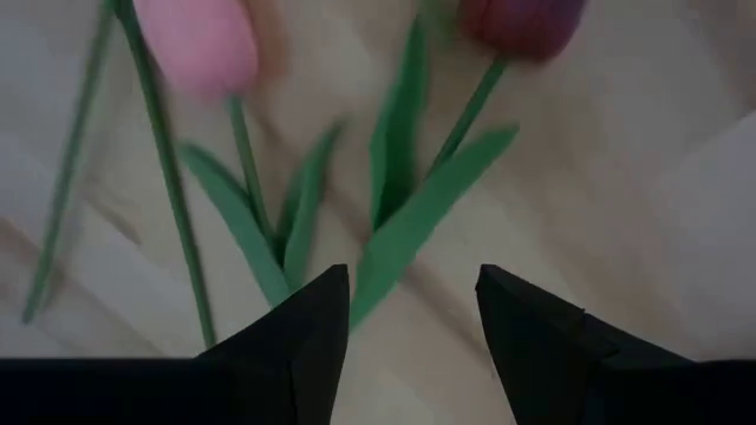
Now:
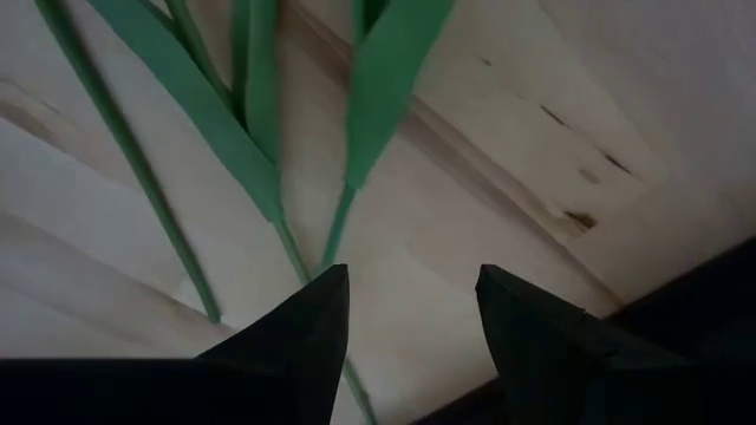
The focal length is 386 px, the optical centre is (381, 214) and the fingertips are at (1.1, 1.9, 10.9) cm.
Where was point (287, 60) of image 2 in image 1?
[323, 220]
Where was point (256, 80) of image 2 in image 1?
[297, 238]
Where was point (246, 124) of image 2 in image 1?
[283, 263]
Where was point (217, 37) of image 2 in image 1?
[275, 194]
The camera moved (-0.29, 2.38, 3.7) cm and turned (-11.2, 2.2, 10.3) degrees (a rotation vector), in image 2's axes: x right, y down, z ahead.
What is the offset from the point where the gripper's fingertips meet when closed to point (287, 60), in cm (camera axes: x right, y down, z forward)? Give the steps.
Match in image 1: (323, 220)
Lens distortion: small
With the camera's turn undone = (323, 220) rotated by (11.2, -2.2, -10.3) degrees = (302, 156)
Shift in y = 156 - 60 = 96 px
Pixels from centre = 156 - 214 = -58 px
Depth = (focal length · move down - pixels from centre · move ahead) / shift = (386 · 2.38 - (-58) · 3.7) / 96 = (918.68 - (-214.6)) / 96 = 1133.28 / 96 = 11.8 cm
Right of the camera = (x - centre x) · depth / focal length = (287 - 381) · 11.8 / 386 = -2.9 cm
Down from the camera = (y - centre y) · depth / focal length = (60 - 214) · 11.8 / 386 = -4.7 cm
Offset = (right, down, depth) - fingertips = (-2.9, -4.7, 11.8) - (1.1, 1.9, 10.9) = (-4.0, -6.6, 0.9) cm
Would closing now pinch that exact spot? no
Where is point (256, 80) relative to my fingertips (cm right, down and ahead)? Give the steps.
Match in image 1: (297, 238)
Lens distortion: small
With the camera's turn undone = (297, 238) rotated by (11.2, -2.2, -10.3) degrees = (280, 179)
Shift in y = 179 - 80 = 99 px
Pixels from centre = 179 - 214 = -35 px
Depth = (focal length · move down - pixels from centre · move ahead) / shift = (386 · 2.38 - (-35) · 3.7) / 99 = (918.68 - (-129.5)) / 99 = 1048.18 / 99 = 10.6 cm
Right of the camera = (x - centre x) · depth / focal length = (256 - 381) · 10.6 / 386 = -3.4 cm
Down from the camera = (y - centre y) · depth / focal length = (80 - 214) · 10.6 / 386 = -3.7 cm
Offset = (right, down, depth) - fingertips = (-3.4, -3.7, 10.6) - (1.1, 1.9, 10.9) = (-4.5, -5.6, -0.3) cm
Would closing now pinch that exact spot? no
